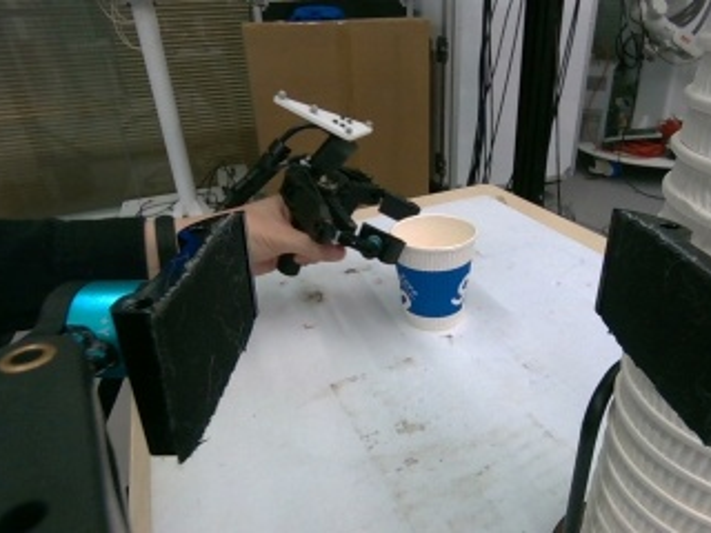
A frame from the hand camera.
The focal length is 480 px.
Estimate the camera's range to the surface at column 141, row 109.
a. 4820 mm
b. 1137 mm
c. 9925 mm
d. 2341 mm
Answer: d. 2341 mm
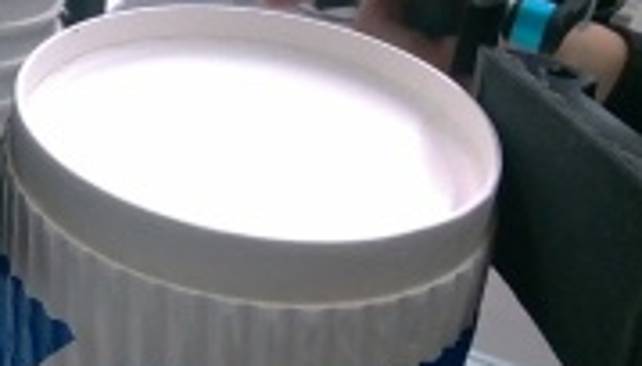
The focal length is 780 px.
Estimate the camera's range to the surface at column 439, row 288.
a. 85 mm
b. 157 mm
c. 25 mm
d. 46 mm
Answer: a. 85 mm
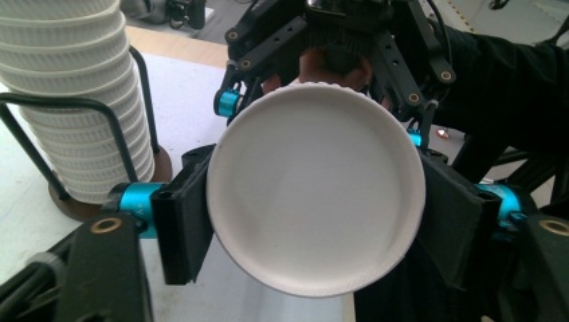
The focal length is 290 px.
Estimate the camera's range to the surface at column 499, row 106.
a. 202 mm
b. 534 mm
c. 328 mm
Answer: c. 328 mm
